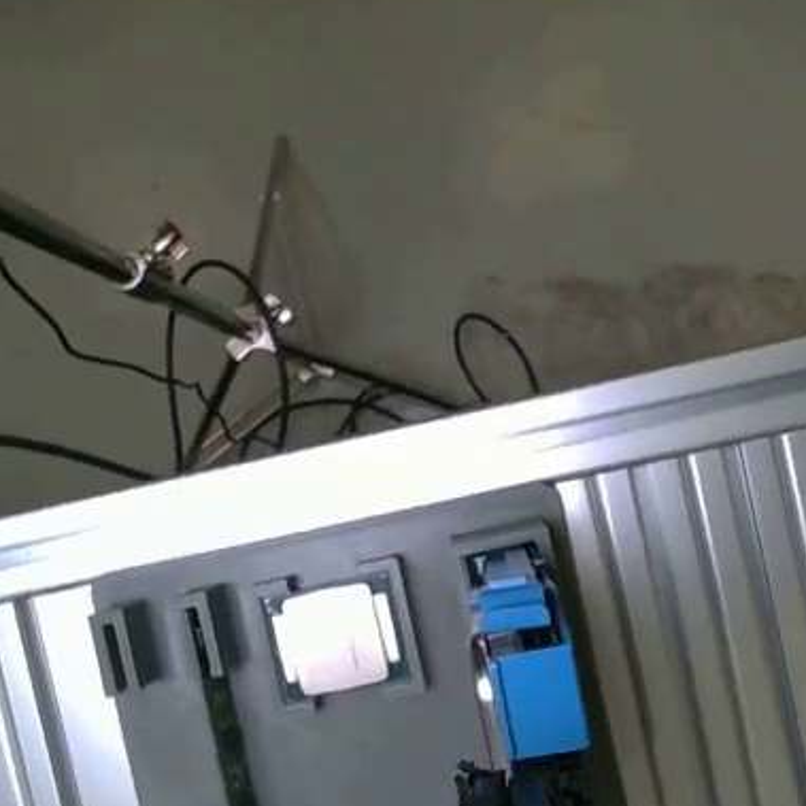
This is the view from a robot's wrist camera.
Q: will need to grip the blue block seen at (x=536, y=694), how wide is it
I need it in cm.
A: About 2.0 cm.
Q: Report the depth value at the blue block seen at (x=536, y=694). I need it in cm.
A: About 20.2 cm.
